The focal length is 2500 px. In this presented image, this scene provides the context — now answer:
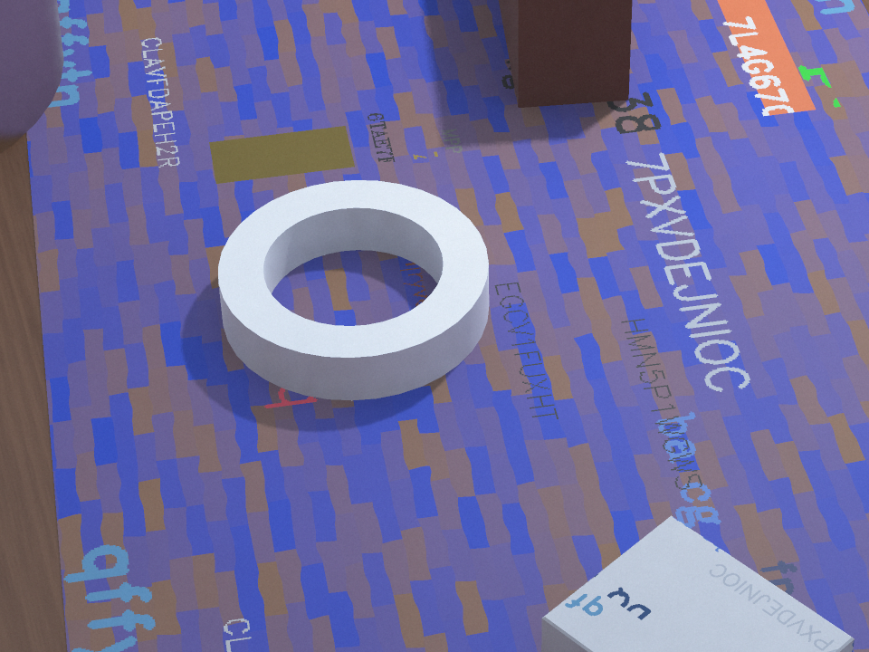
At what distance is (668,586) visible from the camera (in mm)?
911

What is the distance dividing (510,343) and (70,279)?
0.643 feet

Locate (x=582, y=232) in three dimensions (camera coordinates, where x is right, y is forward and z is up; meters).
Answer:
(0.065, 1.104, 0.041)

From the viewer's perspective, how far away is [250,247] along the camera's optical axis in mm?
1065

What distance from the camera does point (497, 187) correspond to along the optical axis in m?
1.129

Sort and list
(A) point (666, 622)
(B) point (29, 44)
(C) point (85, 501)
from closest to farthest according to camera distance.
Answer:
1. (A) point (666, 622)
2. (C) point (85, 501)
3. (B) point (29, 44)

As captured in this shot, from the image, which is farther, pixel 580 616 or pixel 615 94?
pixel 615 94

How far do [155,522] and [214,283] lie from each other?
0.142 meters

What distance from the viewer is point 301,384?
1.028 metres

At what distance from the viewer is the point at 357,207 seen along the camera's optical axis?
3.552 feet

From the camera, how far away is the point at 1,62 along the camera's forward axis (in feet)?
3.702

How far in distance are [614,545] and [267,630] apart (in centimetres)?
13.8

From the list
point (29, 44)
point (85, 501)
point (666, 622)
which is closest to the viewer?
point (666, 622)

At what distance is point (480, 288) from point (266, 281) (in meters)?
0.094

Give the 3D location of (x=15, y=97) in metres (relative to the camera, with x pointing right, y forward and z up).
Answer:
(-0.192, 1.149, 0.105)

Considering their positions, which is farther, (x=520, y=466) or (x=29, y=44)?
(x=29, y=44)

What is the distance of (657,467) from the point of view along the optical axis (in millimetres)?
996

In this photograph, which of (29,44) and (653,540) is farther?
(29,44)

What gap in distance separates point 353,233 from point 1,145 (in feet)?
0.593

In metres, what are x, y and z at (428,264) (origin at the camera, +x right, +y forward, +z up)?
(-0.003, 1.083, 0.026)

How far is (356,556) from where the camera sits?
96.4 cm

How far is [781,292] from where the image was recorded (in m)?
1.072

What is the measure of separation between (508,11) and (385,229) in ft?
0.511
